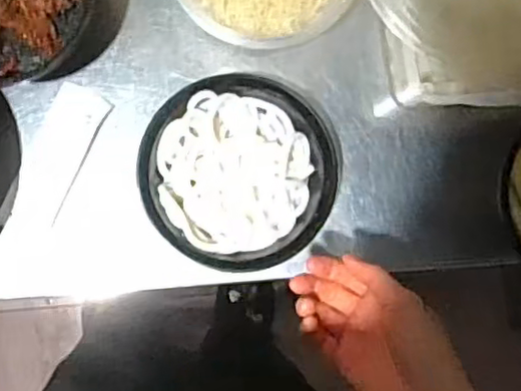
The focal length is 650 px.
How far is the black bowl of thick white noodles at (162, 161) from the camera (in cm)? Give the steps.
Opposite edges: (137, 169), (341, 169)
True size ≈ 18.4 cm
Size in pixels = 341 − 137 = 204 px
Distance from the camera = focal length × true size / size in pixels = 650 × 18.4 / 204 = 58.6 cm
